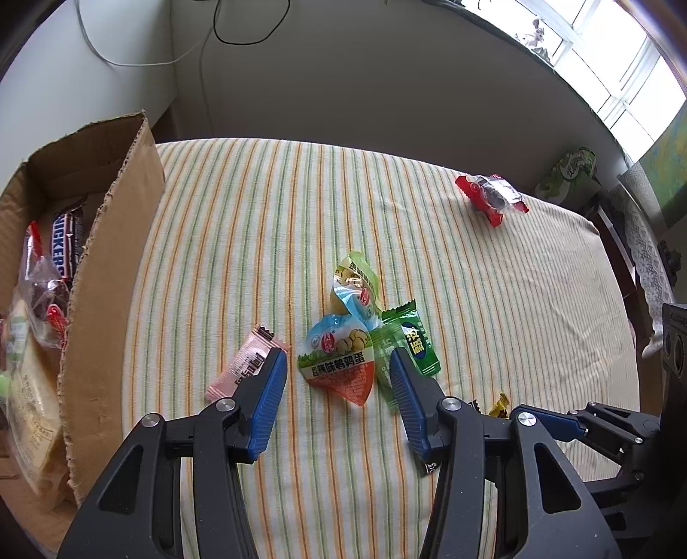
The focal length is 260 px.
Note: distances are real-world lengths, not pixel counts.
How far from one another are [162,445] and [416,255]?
17.6 cm

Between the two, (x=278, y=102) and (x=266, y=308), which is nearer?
(x=266, y=308)

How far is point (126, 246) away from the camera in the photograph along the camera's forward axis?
0.109m

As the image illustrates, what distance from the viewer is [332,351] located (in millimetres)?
123

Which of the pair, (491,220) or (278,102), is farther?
(278,102)

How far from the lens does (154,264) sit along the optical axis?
0.136m

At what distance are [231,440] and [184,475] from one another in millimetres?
77

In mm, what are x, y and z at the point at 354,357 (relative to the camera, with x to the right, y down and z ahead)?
(8, 33, 120)

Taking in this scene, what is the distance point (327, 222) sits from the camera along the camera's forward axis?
17.3 cm

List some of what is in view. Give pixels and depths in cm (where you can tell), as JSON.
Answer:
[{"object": "striped tablecloth", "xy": [493, 323], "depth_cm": 17.1}, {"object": "red-ended clear packet", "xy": [43, 288]}, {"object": "pink candy", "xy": [242, 366], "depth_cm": 12.2}, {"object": "cardboard box", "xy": [112, 275], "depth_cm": 9.5}, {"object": "blue-and-orange egg snack packet", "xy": [338, 363], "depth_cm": 12.2}, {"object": "wrapped sandwich", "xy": [30, 404]}]

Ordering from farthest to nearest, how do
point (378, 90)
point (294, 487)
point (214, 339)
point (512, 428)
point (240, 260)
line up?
point (378, 90) > point (240, 260) > point (214, 339) > point (294, 487) > point (512, 428)

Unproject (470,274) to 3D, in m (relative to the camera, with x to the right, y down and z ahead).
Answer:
(0.100, -0.009, 0.183)

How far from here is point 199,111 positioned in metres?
0.453

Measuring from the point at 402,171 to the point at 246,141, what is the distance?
139mm

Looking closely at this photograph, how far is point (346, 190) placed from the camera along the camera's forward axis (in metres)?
0.189

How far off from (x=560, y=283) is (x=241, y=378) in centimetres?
30.6

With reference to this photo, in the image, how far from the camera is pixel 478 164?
0.655 m

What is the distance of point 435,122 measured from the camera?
53.7cm
